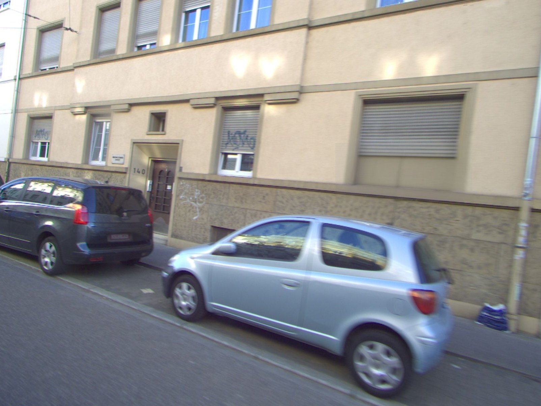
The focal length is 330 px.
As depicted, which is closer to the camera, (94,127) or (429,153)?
(429,153)

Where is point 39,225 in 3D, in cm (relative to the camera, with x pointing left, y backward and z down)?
(396, -552, 37)

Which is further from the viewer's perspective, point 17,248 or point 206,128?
point 206,128

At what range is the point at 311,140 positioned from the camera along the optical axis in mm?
7410

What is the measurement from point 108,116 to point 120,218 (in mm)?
6900

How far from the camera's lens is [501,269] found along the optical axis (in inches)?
223

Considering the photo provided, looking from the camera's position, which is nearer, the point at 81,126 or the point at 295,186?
the point at 295,186

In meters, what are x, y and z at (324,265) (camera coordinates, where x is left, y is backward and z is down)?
(-0.54, -3.41, 0.61)

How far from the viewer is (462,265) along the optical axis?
590cm

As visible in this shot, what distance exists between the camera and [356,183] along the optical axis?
713cm

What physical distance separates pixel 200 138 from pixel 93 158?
16.9 ft

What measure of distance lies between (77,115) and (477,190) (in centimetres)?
1231

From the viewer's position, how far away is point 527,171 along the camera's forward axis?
5584 mm

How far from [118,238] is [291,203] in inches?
144

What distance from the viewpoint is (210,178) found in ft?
28.0

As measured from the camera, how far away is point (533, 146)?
546 centimetres

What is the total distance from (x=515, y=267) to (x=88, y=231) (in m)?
6.88

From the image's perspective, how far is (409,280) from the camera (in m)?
3.02

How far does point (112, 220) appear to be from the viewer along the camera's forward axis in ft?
18.3

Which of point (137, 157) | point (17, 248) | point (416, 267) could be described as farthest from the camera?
point (137, 157)

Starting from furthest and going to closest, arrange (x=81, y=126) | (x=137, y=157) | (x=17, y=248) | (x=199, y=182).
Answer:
(x=81, y=126) > (x=137, y=157) > (x=199, y=182) > (x=17, y=248)

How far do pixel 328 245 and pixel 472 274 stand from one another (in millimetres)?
3632

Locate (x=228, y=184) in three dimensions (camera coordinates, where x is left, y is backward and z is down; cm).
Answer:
(107, -836, -44)
